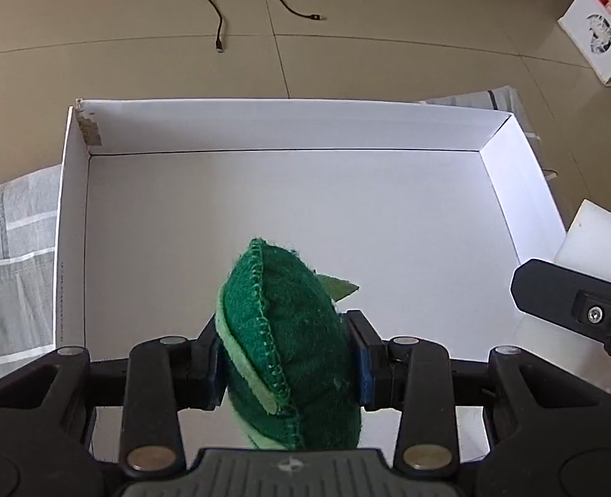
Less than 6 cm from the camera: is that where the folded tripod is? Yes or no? I don't see a folded tripod.
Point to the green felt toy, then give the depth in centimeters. <287, 345>, 10.8 cm
